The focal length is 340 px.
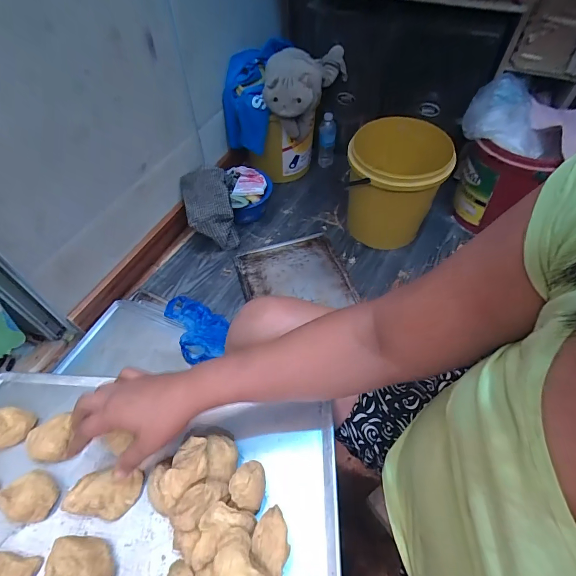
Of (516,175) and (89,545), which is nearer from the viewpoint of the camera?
(89,545)

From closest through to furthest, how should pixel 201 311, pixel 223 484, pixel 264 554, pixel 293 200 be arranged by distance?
1. pixel 264 554
2. pixel 223 484
3. pixel 201 311
4. pixel 293 200

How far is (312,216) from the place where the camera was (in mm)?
1217

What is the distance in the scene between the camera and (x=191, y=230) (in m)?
1.115

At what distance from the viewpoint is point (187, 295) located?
100.7 centimetres

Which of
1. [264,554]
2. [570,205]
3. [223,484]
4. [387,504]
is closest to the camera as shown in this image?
[570,205]

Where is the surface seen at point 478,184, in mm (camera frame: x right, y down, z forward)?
(558, -302, 1006)

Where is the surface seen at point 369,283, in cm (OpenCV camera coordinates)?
(25.2, -1.4, 106.2)

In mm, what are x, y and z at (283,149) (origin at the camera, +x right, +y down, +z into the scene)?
(-14, -483, 1205)

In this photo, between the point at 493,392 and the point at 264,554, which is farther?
the point at 264,554

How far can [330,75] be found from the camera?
1.091 meters

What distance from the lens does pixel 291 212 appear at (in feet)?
3.993

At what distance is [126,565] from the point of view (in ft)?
1.115

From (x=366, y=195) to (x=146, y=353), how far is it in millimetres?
871

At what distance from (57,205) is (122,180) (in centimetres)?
20.2

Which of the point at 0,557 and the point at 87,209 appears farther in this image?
the point at 87,209

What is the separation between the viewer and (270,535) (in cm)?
32.5

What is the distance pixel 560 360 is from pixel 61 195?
4.016ft

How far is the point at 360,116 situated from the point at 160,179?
754 mm

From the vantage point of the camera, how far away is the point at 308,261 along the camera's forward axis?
111.1 centimetres

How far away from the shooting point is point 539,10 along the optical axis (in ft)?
2.869

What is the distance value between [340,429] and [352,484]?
35.7cm

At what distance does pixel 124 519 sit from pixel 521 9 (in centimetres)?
134.9
